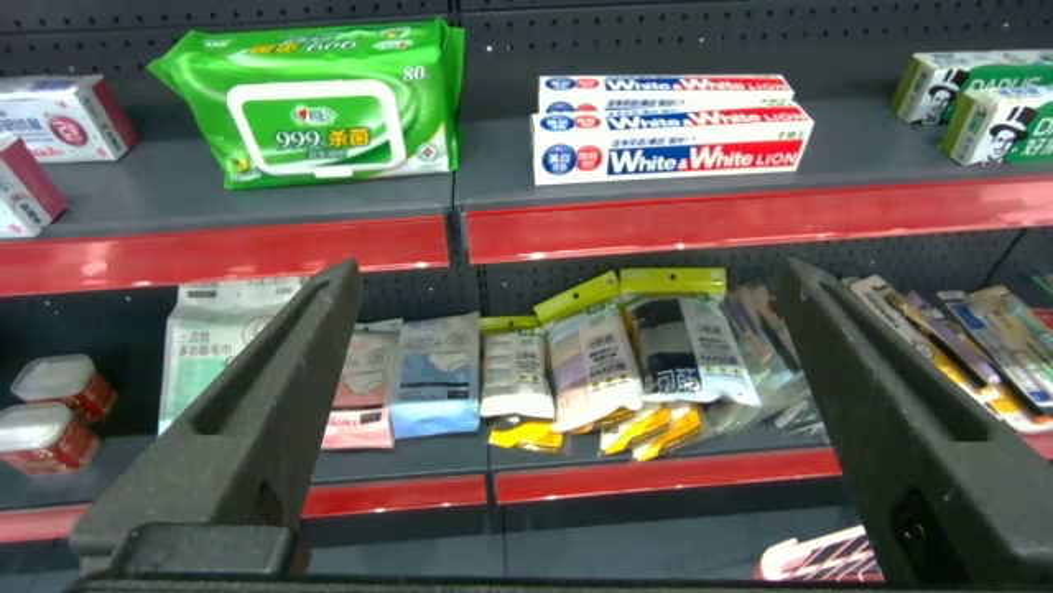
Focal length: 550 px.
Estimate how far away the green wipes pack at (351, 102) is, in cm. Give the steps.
Actual size ≈ 18.2 cm
Edges: (192, 111), (458, 97)
Apparent size = √((458 − 192)² + (111 − 97)²) = 266 px
Depth = focal length × actual size / apparent size = 550 × 18.2 / 266 = 37.6 cm
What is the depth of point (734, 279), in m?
0.833
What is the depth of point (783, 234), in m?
0.408
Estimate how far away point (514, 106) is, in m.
0.525
